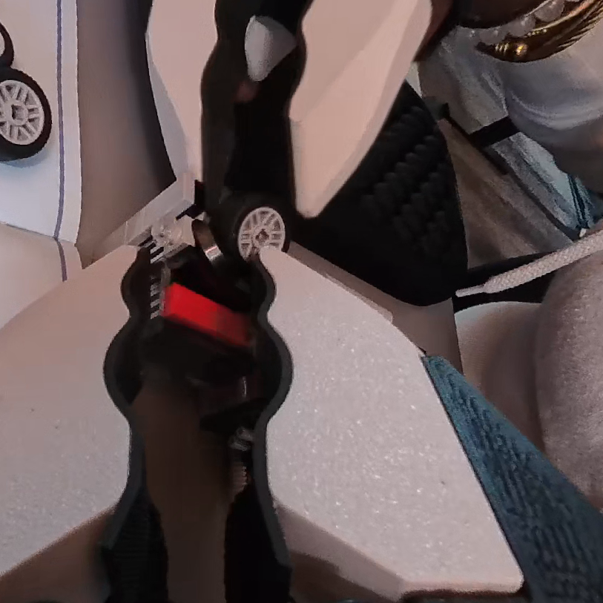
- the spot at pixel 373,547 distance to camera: 68 mm.
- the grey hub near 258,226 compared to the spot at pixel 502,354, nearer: The grey hub near 258,226.
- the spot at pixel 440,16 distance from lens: 170 mm.
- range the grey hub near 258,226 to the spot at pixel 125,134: 68 mm.
